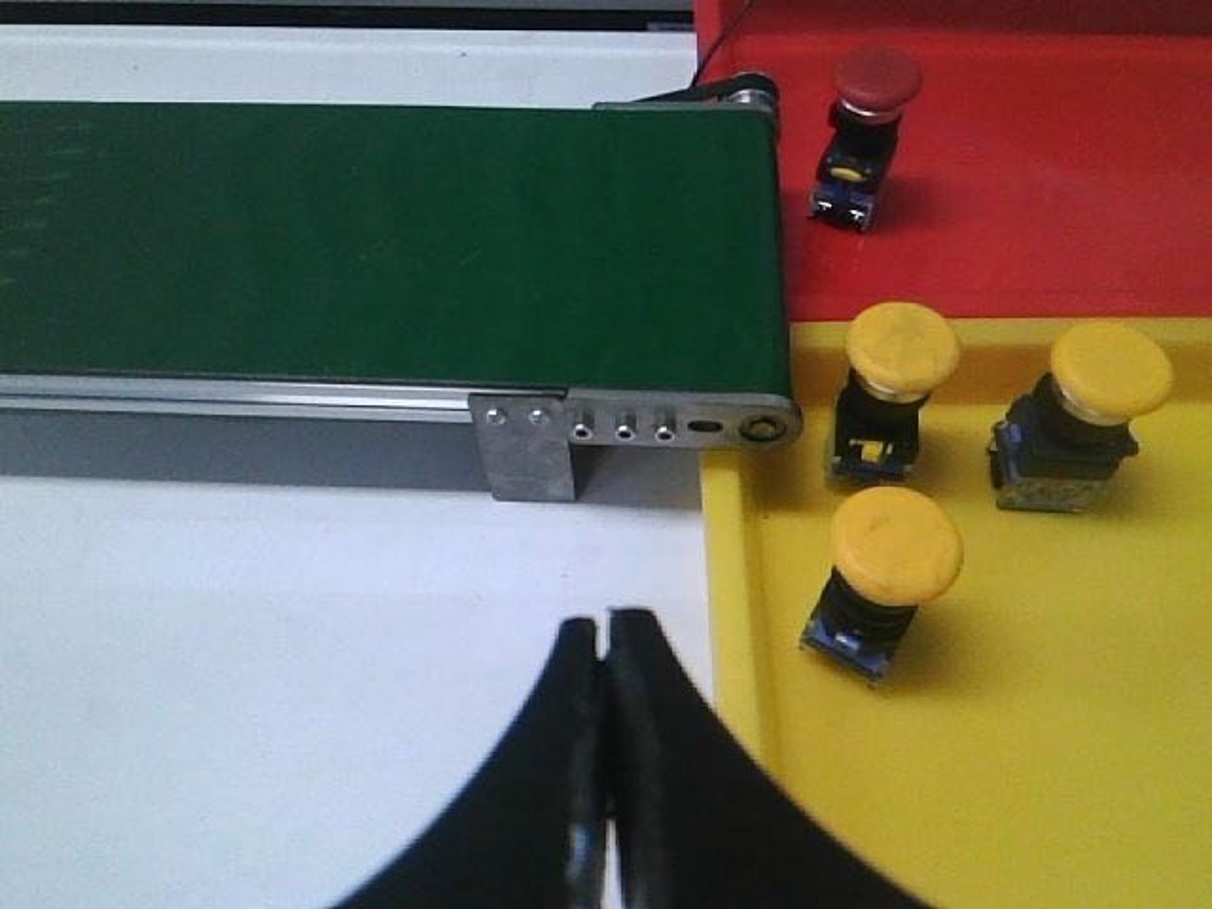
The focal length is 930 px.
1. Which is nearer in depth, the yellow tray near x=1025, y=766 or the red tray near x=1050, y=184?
the yellow tray
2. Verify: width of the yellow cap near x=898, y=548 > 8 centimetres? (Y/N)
N
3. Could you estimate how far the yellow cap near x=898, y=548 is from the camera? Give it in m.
0.271 metres
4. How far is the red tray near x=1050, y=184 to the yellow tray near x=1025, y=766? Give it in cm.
29.2 centimetres
